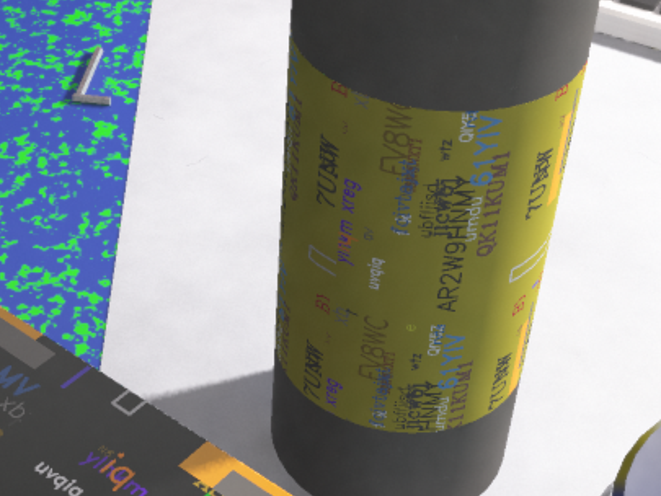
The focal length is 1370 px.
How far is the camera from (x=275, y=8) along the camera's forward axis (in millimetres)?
654

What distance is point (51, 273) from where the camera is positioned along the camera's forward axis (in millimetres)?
498

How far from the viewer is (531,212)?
14.01 inches

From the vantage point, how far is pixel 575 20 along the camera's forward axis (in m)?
0.323

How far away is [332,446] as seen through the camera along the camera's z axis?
40.6 cm

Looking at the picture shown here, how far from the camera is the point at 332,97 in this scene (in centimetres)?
33.4
